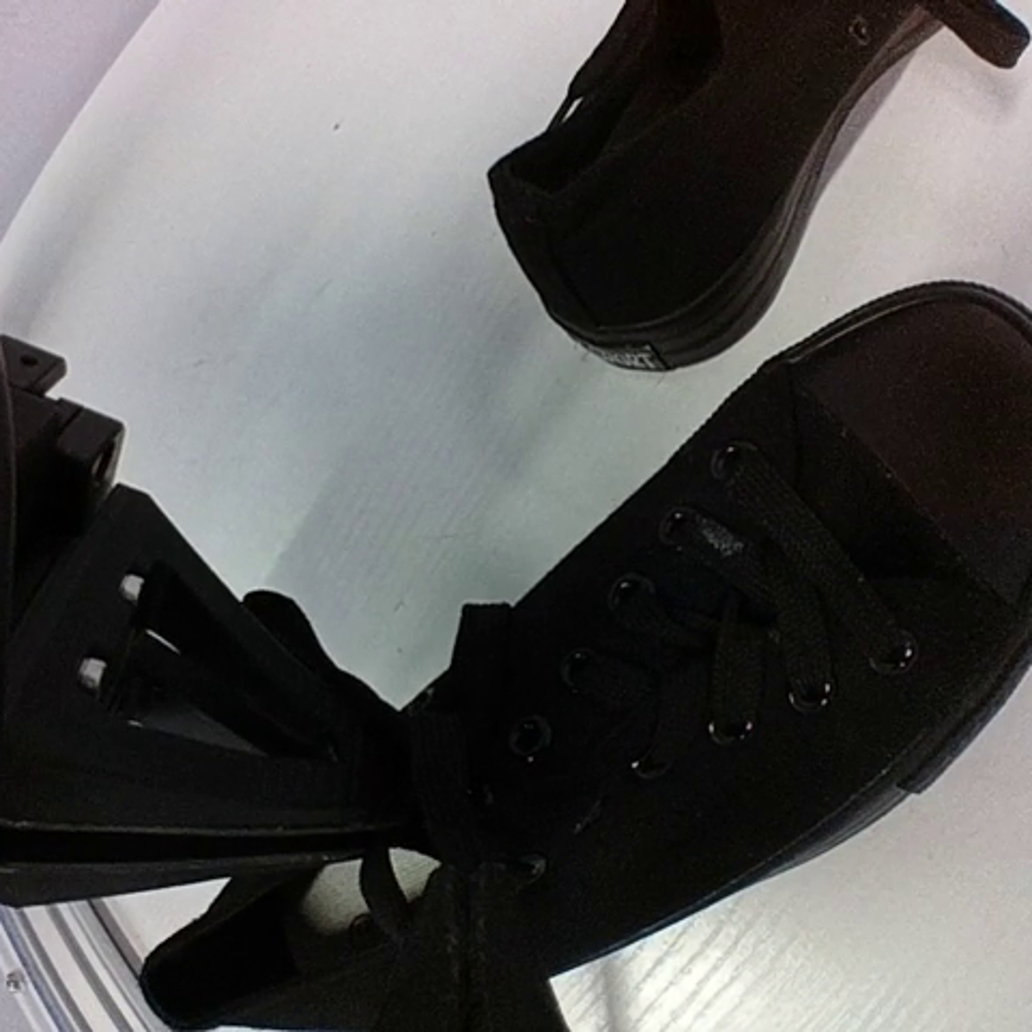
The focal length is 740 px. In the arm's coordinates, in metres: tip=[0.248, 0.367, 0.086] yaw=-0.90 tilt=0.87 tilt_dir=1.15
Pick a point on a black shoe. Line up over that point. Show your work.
Black shoe: at (652, 216)
Going straight down, the gripper lands at: (587, 845)
Error right in the image ≈ 0.025 m
Error up in the image ≈ 0.123 m
Image right, in the arm's axes = (cos(yaw), sin(yaw)) = (cos(-0.90), sin(-0.90)) = (0.622, -0.783)
Image up, in the arm's axes = (-sin(yaw), cos(yaw)) = (0.783, 0.622)
Move = error right · image right + error up · image up = 0.025 · (0.622, -0.783) + 0.123 · (0.783, 0.622) = (0.112, 0.057) m
Goal = tip + move = (0.248, 0.367) + (0.112, 0.057) = (0.360, 0.424) m
Distance to move = √(0.112² + 0.057²) = 0.126 m
Lined up before moving (within 0.02 m)? 0.126 ≥ 0.02, so no
